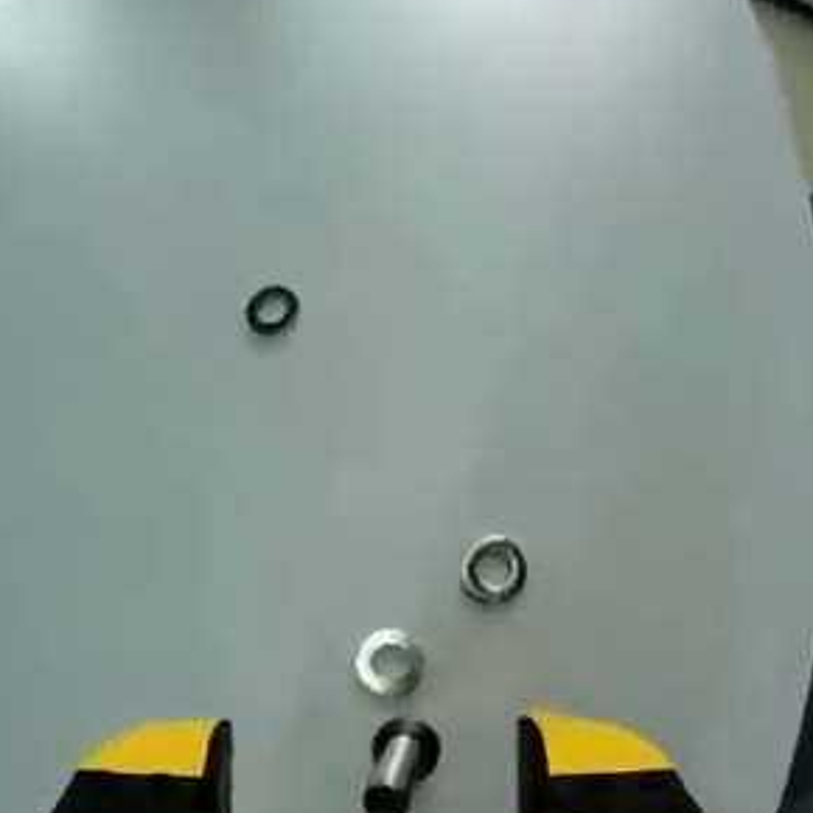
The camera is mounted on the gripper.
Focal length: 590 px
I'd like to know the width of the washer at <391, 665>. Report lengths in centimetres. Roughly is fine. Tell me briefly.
A gripper closing on the washer at <391, 665> needs an opening of about 2 centimetres.

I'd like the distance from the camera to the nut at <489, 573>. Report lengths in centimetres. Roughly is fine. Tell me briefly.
From the lens, the nut at <489, 573> is about 17 centimetres away.

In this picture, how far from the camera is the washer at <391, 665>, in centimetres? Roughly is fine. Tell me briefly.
In camera coordinates, the washer at <391, 665> has a depth of 17 centimetres.

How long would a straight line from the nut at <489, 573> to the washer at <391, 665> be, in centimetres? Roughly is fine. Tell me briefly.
The washer at <391, 665> lies at a distance from the nut at <489, 573> of about 4 centimetres.

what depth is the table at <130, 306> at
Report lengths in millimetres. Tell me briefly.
In camera coordinates, the table at <130, 306> has a depth of 216 millimetres.

